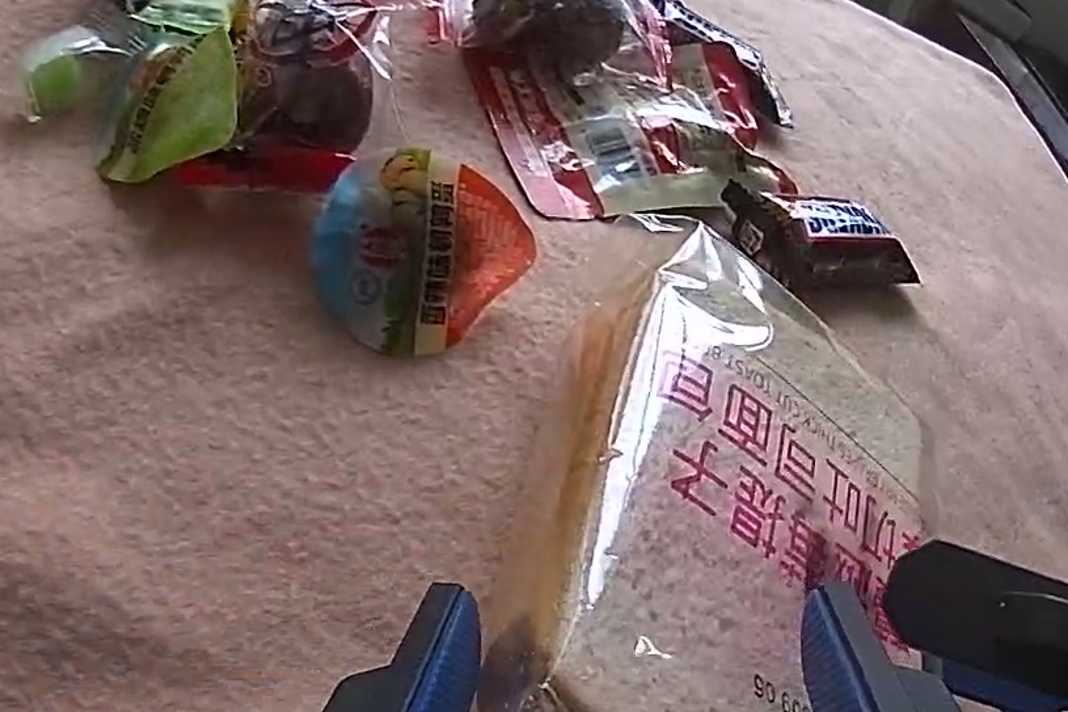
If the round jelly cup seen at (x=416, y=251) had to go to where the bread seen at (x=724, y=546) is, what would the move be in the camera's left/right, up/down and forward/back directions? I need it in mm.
57 millimeters right, 52 millimeters down, 27 millimeters back

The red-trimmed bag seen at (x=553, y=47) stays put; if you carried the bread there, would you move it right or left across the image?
left

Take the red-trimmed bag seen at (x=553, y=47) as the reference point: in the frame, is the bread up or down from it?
down

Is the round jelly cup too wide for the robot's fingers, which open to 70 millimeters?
no

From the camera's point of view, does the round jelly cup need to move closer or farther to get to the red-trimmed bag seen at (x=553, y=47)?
farther

